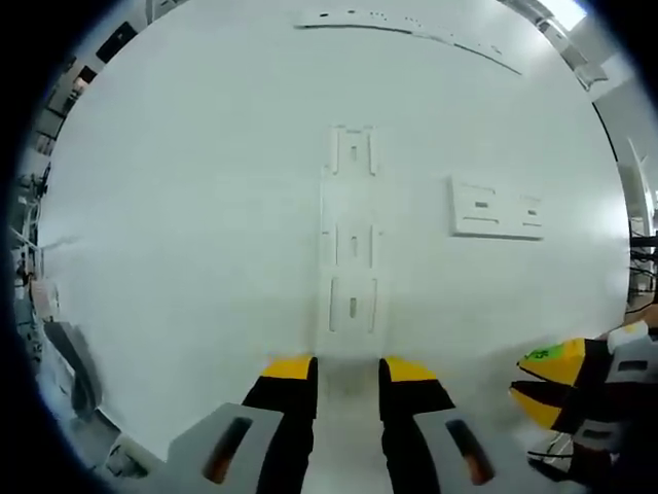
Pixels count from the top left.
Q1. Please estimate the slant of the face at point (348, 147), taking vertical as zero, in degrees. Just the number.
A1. 90

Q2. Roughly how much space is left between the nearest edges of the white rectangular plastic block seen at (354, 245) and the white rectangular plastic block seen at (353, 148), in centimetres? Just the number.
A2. 2.8

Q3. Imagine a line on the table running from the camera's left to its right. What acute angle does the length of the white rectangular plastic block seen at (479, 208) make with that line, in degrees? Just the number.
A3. 2

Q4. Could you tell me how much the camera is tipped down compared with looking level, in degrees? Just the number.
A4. 86

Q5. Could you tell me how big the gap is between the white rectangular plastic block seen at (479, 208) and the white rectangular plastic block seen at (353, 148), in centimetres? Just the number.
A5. 5.0

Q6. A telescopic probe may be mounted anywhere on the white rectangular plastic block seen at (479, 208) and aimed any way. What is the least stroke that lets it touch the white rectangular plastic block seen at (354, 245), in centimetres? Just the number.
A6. 5.2

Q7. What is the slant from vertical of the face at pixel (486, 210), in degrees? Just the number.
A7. 90

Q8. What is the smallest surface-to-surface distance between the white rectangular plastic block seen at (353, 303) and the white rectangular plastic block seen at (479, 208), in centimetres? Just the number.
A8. 5.7

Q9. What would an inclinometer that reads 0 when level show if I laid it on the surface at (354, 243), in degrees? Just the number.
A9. 0

